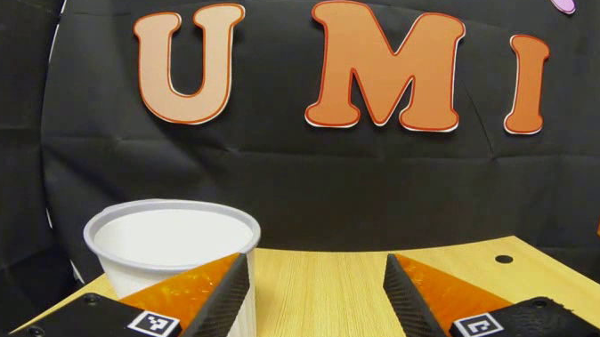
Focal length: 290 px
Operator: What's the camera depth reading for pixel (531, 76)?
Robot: 42.0 centimeters
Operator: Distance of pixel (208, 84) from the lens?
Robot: 47.6 centimeters
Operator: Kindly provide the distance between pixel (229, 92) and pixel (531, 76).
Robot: 62.7 centimeters
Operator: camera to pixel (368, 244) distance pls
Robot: 57.0 centimeters
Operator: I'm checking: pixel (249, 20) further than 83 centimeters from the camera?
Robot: Nope
